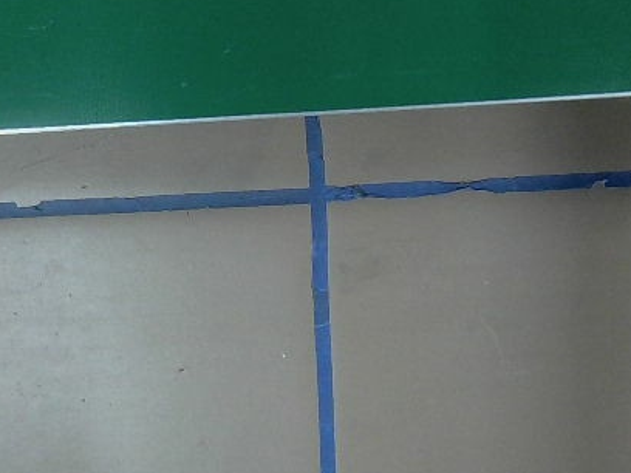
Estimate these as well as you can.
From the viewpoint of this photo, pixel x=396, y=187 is 45.6 centimetres away.
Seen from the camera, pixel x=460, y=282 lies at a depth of 46.6 centimetres.
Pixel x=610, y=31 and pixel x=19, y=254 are 36.7 centimetres apart.
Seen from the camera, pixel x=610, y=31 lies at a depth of 37.7 centimetres.
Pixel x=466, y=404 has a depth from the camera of 47.7 centimetres.
